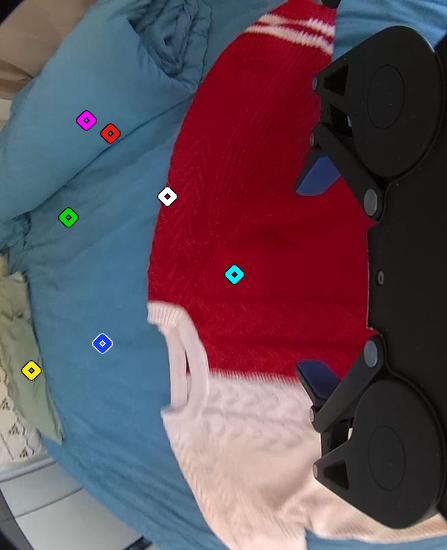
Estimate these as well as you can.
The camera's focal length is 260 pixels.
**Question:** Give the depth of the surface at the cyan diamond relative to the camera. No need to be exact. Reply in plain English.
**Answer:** Roughly 11 in from the viewpoint.

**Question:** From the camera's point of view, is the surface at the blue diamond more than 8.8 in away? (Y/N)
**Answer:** Y

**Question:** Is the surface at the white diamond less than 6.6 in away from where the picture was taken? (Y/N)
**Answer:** N

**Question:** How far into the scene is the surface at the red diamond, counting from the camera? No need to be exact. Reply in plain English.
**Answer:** 14 in, roughly.

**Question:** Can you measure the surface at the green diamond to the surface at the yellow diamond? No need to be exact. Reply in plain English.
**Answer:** That's roughly 24 in.

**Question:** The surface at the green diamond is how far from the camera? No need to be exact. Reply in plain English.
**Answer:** Close to 20 in.

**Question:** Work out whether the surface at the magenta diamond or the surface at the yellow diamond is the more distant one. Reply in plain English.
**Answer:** The surface at the yellow diamond is the farther one.

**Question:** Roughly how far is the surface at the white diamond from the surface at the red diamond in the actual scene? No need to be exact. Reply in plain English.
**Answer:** It's about 7 in.

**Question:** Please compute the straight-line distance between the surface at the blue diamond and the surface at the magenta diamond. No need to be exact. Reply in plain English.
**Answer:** It comes to 16 in.

